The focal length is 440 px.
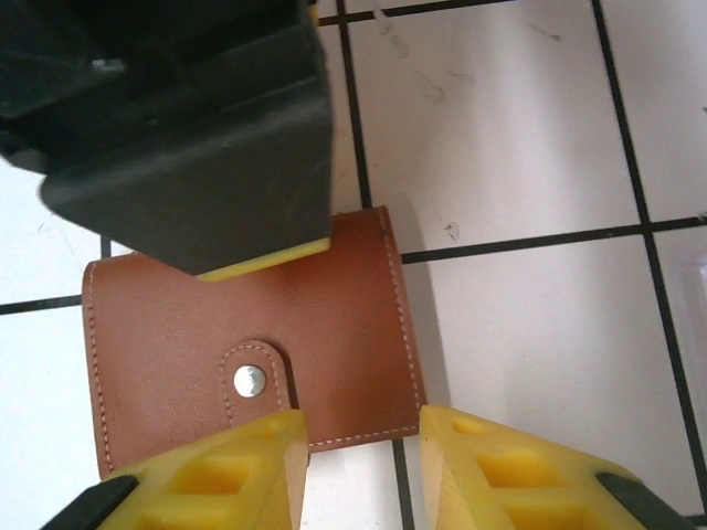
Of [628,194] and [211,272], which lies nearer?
[211,272]

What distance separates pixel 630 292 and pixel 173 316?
6.21 inches

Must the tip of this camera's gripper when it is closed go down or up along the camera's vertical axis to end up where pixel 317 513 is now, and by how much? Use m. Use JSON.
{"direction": "down", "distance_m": 0.049}

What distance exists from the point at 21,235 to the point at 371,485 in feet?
0.534

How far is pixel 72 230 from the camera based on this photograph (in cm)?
16.8

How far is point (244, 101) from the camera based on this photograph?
0.072 meters

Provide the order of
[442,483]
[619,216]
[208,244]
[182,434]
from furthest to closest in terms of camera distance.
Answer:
1. [619,216]
2. [182,434]
3. [208,244]
4. [442,483]

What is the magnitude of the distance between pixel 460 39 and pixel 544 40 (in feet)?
0.107

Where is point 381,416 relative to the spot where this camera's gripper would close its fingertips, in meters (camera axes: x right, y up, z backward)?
(0.007, -0.011, -0.041)

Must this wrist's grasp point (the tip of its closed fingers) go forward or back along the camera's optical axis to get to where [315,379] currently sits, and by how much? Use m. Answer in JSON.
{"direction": "forward", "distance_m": 0.043}

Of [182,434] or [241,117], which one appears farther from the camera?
[182,434]

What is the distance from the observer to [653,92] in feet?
0.541

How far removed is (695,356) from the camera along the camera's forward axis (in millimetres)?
151

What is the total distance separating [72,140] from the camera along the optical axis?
69 mm

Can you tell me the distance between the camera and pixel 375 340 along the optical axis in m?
0.138

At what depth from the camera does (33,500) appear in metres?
0.154

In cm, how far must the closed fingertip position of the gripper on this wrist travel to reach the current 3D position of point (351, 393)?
4.2

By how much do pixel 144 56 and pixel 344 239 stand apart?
9.0 cm

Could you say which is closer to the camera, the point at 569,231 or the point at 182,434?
the point at 182,434

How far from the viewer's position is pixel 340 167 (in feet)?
0.543

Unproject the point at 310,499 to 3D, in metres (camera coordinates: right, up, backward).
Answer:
(-0.015, -0.079, -0.149)

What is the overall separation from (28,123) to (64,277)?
12.2 centimetres

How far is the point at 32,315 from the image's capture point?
0.164m

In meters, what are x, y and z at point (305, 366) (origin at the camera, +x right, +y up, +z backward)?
(-0.015, -0.030, -0.137)

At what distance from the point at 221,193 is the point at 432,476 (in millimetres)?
66

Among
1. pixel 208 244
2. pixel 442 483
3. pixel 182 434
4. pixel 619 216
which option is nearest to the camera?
pixel 442 483

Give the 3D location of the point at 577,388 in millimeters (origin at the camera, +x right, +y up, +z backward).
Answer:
(78, -41, -151)
